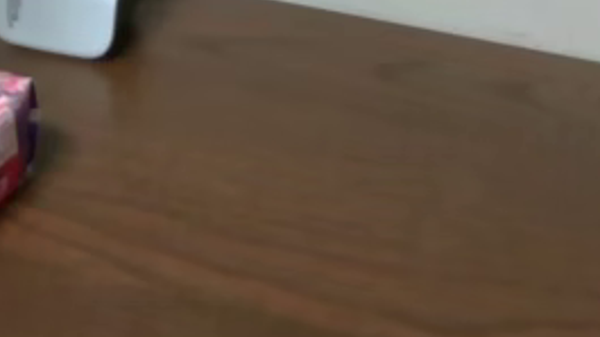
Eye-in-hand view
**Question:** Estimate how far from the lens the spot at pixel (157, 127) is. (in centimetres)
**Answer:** Approximately 43.0 cm

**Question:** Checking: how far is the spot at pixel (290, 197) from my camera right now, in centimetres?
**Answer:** Approximately 39.7 cm

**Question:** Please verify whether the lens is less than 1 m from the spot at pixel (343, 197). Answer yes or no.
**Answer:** Yes

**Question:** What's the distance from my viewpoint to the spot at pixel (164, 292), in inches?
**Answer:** Approximately 12.9 in

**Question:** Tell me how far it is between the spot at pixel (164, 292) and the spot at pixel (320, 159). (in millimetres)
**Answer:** Approximately 140 mm

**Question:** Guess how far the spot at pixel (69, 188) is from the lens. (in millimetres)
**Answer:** Approximately 373 mm

